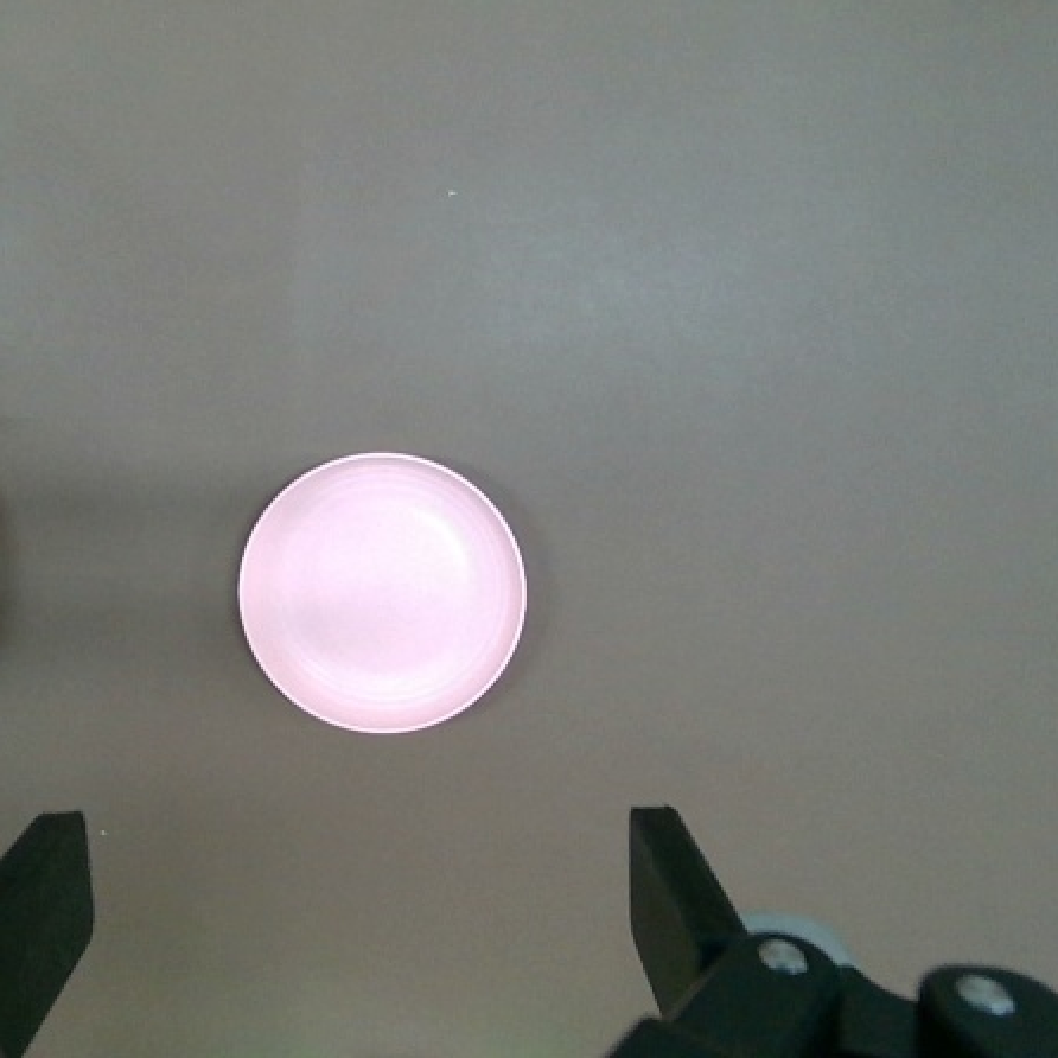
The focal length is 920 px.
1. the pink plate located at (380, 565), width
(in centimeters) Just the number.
19.6
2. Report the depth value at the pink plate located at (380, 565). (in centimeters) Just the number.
64.2
